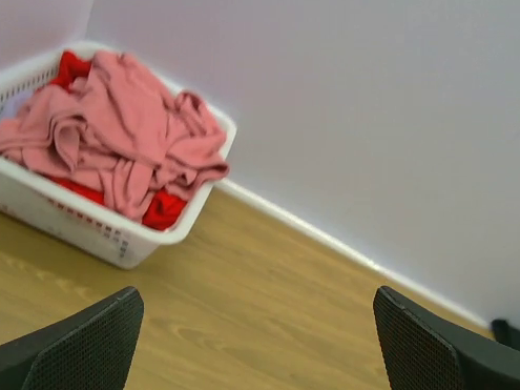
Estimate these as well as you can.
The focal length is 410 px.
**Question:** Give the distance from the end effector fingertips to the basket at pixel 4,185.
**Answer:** 386mm

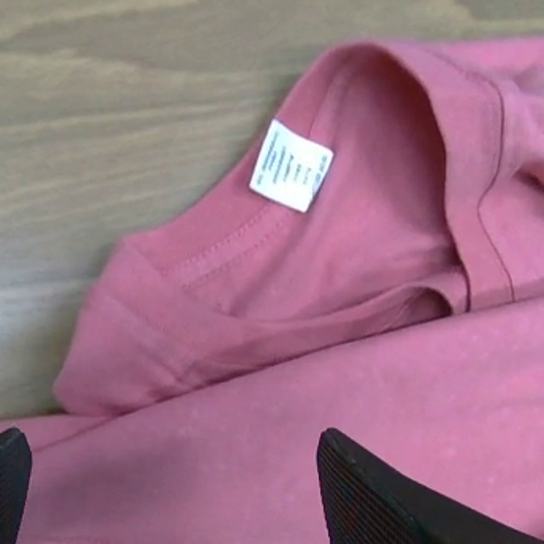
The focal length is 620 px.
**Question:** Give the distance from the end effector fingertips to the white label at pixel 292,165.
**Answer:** 131mm

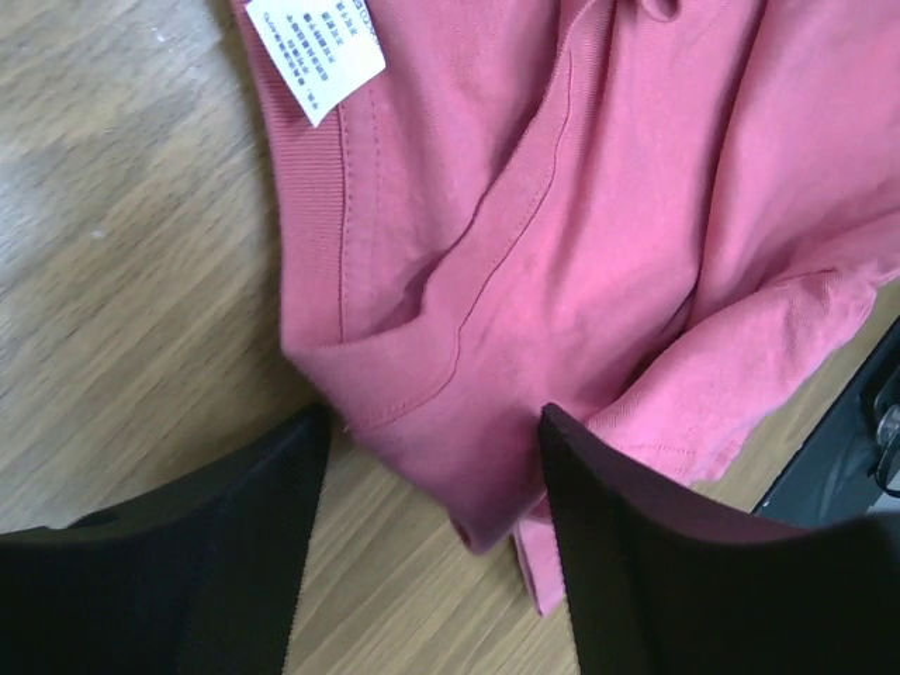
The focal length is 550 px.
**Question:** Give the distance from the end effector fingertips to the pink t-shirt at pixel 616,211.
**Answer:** 87mm

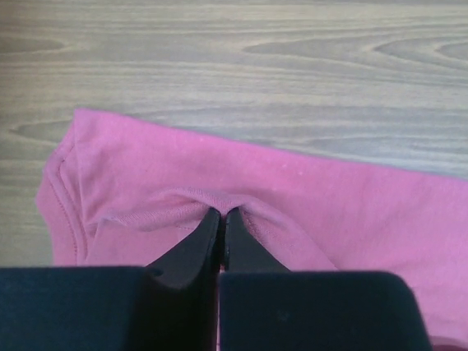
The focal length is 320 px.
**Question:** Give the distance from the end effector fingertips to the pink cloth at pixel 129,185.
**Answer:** 116mm

